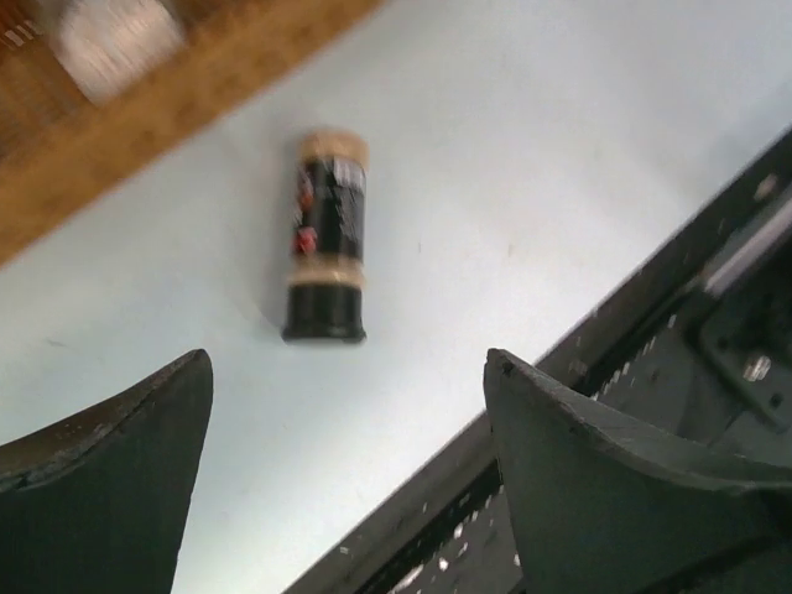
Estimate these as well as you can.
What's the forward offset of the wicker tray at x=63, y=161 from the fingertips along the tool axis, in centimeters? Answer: 11.8 centimeters.
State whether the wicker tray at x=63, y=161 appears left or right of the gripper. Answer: Left.
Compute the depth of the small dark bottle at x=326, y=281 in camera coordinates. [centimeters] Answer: 25.2 centimeters.
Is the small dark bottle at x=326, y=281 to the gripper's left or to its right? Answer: Left.
